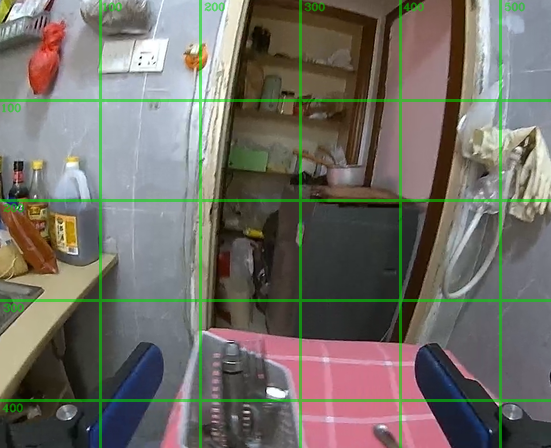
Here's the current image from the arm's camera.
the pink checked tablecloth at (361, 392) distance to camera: 381mm
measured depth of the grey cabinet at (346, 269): 1249mm
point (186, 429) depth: 139mm
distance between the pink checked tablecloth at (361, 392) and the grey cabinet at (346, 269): 885mm
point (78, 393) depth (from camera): 833mm
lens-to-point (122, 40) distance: 609mm
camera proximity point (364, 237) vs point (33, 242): Point (33, 242)
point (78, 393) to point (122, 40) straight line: 1111mm
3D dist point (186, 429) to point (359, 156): 2001mm
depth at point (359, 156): 1967mm
